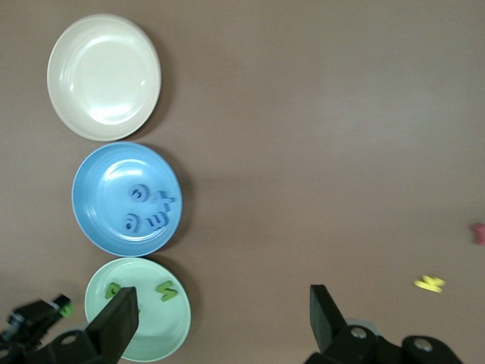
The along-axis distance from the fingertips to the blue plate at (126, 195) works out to 34.6 centimetres.
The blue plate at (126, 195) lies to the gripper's left.
